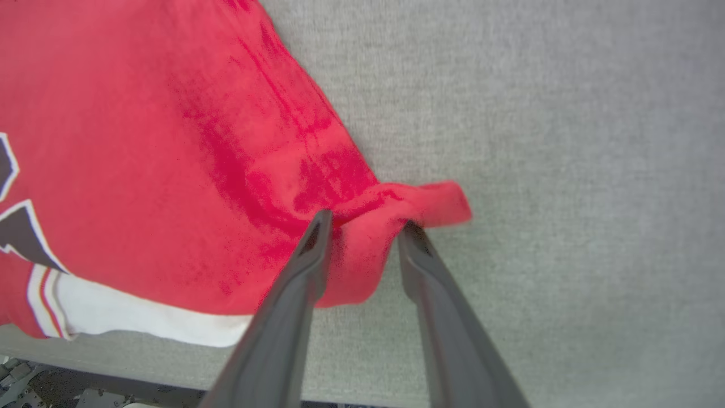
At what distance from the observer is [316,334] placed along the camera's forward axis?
134mm

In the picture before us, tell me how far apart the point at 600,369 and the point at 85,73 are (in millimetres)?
288

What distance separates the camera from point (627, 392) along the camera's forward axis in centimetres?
11.7

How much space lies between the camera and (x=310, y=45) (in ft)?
0.429

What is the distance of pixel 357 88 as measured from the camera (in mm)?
128

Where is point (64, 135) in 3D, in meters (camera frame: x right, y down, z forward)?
(-0.156, -0.034, 0.138)

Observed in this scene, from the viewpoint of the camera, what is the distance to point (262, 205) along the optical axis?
131 mm

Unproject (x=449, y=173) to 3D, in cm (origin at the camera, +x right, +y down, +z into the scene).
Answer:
(3.9, -1.3, 12.3)

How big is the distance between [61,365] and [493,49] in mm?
293

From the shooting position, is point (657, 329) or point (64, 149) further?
point (64, 149)

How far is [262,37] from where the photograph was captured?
132 millimetres

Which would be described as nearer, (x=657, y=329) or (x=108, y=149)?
(x=657, y=329)

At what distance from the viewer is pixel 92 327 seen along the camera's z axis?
5.73 inches

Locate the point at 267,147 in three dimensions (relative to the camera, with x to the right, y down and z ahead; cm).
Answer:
(-4.4, -2.5, 13.1)

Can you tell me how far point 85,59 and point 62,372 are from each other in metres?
0.181

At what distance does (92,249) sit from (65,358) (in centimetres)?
7.8

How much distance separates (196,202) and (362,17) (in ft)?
0.388

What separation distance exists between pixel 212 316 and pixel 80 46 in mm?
156

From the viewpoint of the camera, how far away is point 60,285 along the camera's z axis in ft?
0.478

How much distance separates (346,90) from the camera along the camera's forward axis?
0.421ft
